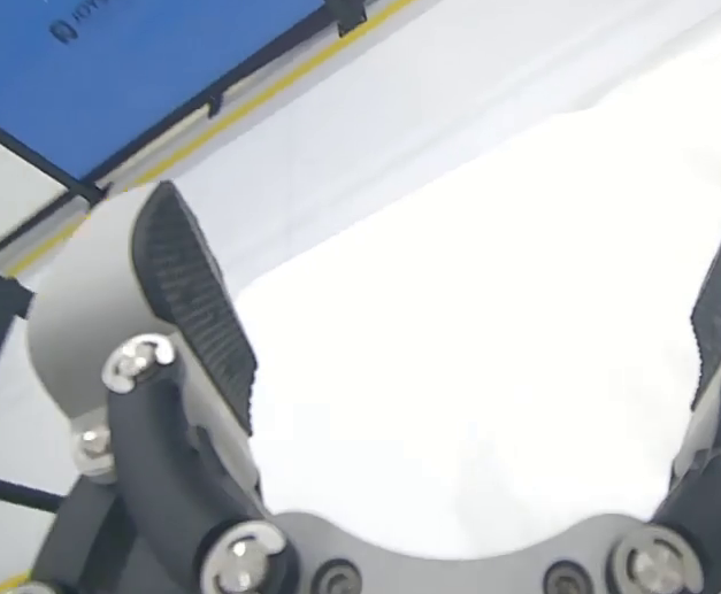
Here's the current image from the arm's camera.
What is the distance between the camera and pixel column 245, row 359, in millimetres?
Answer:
123 mm.
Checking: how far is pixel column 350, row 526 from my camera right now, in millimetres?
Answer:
327 mm.
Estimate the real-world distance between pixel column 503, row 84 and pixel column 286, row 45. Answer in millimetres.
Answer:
1177 mm.
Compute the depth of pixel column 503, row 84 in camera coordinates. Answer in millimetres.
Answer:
1443 mm.
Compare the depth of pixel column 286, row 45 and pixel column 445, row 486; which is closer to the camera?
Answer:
Pixel column 445, row 486.
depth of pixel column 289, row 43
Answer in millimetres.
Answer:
2240 mm.
